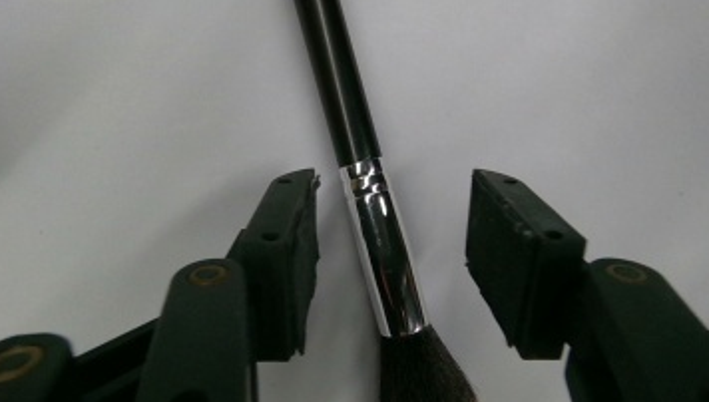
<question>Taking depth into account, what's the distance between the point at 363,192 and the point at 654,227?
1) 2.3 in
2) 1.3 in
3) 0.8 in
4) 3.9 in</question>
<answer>4</answer>
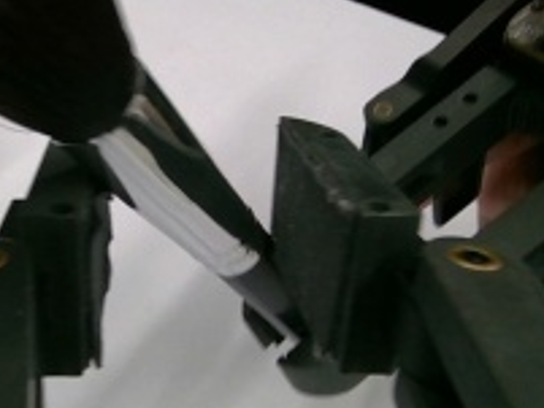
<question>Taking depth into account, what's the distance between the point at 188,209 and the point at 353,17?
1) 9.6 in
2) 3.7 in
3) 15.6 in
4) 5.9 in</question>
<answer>3</answer>
